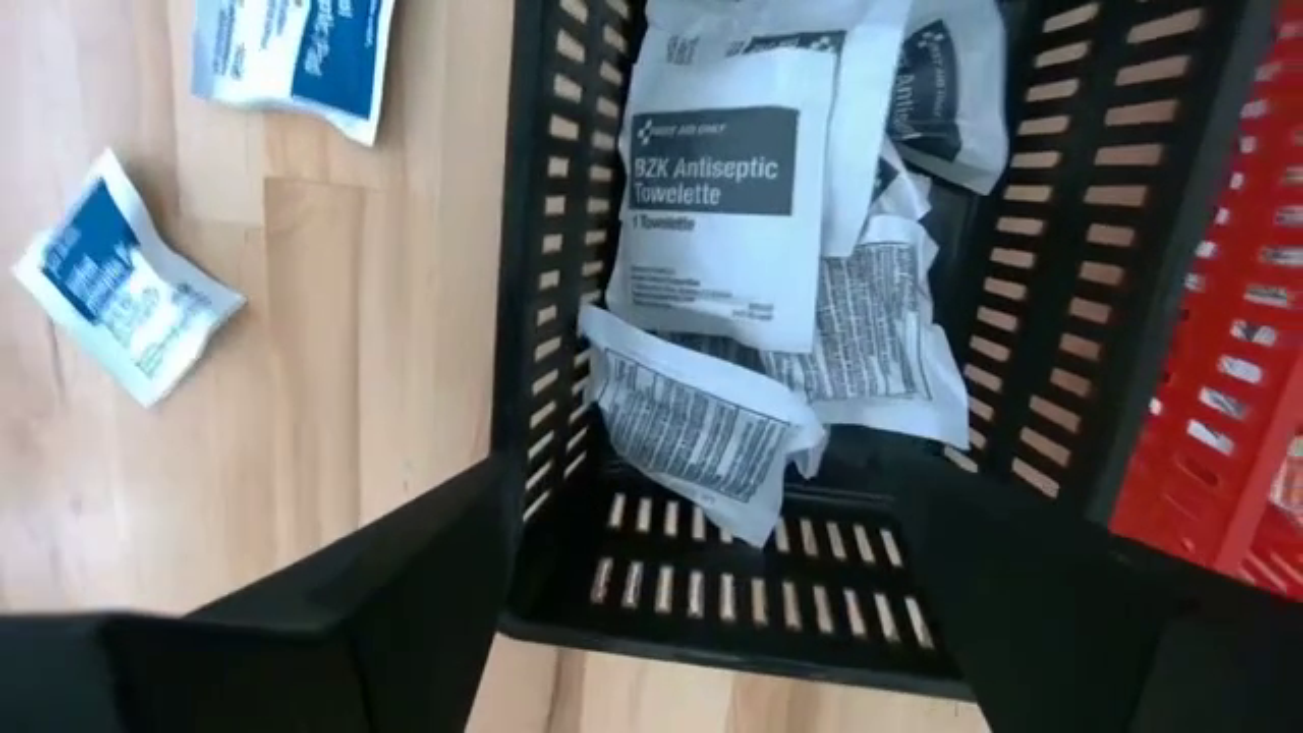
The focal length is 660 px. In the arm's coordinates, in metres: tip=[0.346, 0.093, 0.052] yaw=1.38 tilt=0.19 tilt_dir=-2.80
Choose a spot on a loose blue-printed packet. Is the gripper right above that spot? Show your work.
Loose blue-printed packet: at (127, 302)
Spot straight below the gripper: (719, 436)
Error right in the image ≈ -0.155 m
Error up in the image ≈ 0.026 m
Image right, in the arm's axes = (cos(yaw), sin(yaw)) = (cos(1.38), sin(1.38)) = (0.190, 0.982)
Image up, in the arm's axes = (-sin(yaw), cos(yaw)) = (-0.982, 0.190)
Move = error right · image right + error up · image up = -0.155 · (0.190, 0.982) + 0.026 · (-0.982, 0.190) = (-0.055, -0.147) m
Target = tip + move = (0.346, 0.093) + (-0.055, -0.147) = (0.291, -0.054) m
Distance to move = √((-0.055)² + (-0.147)²) = 0.157 m
Lined up (within 0.02 m)? 0.157 ≥ 0.02, so no
